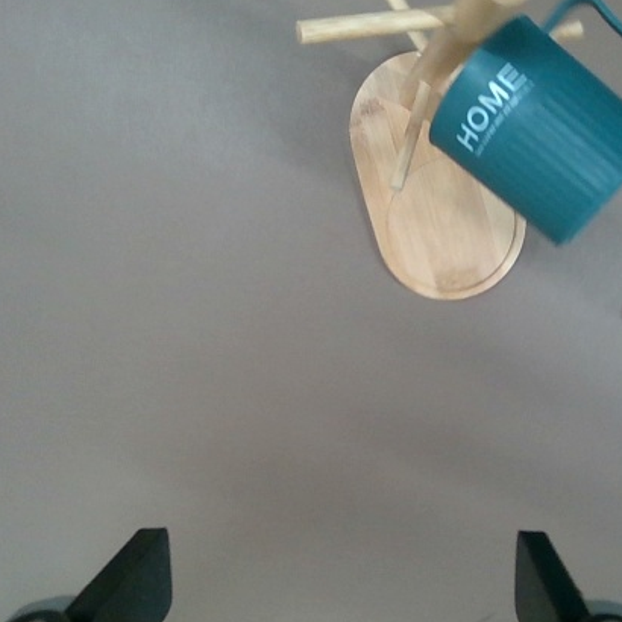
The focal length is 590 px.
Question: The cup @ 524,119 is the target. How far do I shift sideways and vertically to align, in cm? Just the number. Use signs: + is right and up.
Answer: (8.1, 16.1)

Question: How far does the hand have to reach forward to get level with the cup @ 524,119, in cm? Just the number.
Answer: 14.0

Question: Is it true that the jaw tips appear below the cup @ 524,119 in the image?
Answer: yes

